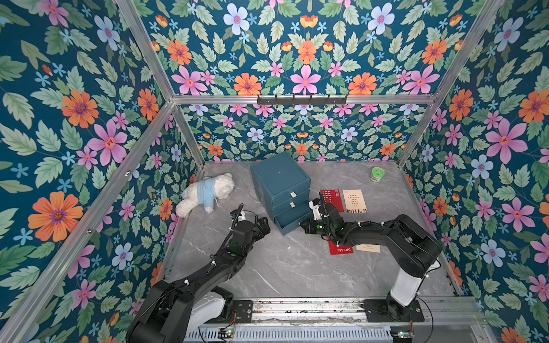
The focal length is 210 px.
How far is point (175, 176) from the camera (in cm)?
102.3
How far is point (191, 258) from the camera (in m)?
0.871
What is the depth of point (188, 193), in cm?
100.7
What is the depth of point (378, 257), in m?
0.875
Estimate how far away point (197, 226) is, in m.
0.973
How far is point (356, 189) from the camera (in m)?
1.109
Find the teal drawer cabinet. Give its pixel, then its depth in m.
(285, 186), 0.831 m
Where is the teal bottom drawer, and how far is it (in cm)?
(288, 223), 89.9 cm
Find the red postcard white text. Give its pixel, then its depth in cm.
(332, 196), 107.3 cm
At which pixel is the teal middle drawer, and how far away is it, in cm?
(290, 207), 92.2 cm
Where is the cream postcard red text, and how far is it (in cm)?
(354, 200), 106.0 cm
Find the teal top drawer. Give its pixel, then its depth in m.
(304, 194), 0.902 m
